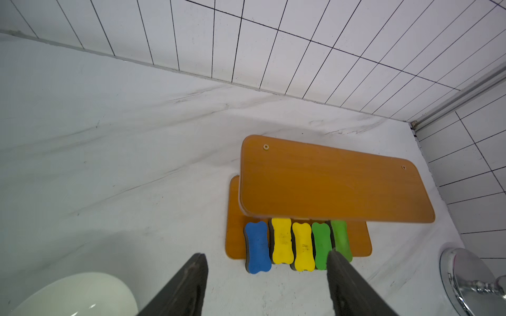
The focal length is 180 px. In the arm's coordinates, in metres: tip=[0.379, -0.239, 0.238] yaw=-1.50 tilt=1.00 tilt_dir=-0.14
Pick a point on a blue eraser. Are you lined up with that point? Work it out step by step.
Blue eraser: pixel (259, 263)
Going straight down, the gripper lands at: (217, 259)
Offset right in the picture ≈ 0.061 m
Offset up in the picture ≈ -0.005 m
Picture right, in the arm's axes = (cos(yaw), sin(yaw)) = (cos(-1.50), sin(-1.50)) = (0.071, -0.997)
Picture up, in the arm's axes = (-sin(yaw), cos(yaw)) = (0.997, 0.071)
Move = offset right × picture right + offset up × picture up = 0.061 × (0.071, -0.997) + (-0.005) × (0.997, 0.071) = (-0.001, -0.061) m
New position = tip + move = (0.379, -0.239) + (-0.001, -0.061) = (0.378, -0.300) m
Distance to move = √((-0.001)² + (-0.061)²) = 0.061 m
Lined up (within 0.02 m)? 0.061 ≥ 0.02, so no
